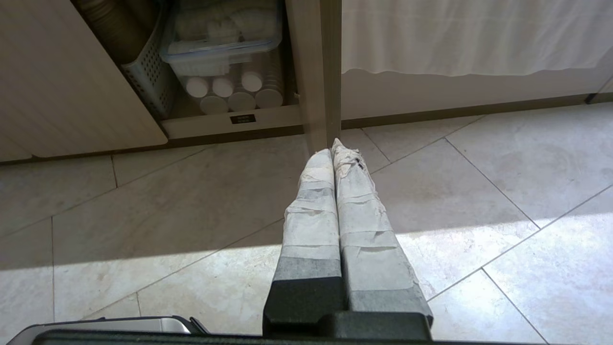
Q1. Let me know the depth of pixel x=210, y=292. Answer in a sentence.
A1. Seen from the camera, pixel x=210, y=292 lies at a depth of 71.0 cm.

Q2. Pixel x=210, y=292 and pixel x=451, y=132: distance? Answer in a sentence.
A2. Pixel x=451, y=132 lies at a distance from pixel x=210, y=292 of about 79.3 cm.

Q3. Would you say pixel x=451, y=132 lies more than 200 cm from where the camera is?
A3. Nope

Q4. Under 55 cm from the camera, pixel x=217, y=297?
A4. Nope

Q5. Quick one: depth of pixel x=36, y=232? Answer in a sentence.
A5. Looking through the camera, pixel x=36, y=232 is about 84.3 cm away.

Q6. Check: pixel x=453, y=177 nearer than 40 cm to camera?
A6. Nope

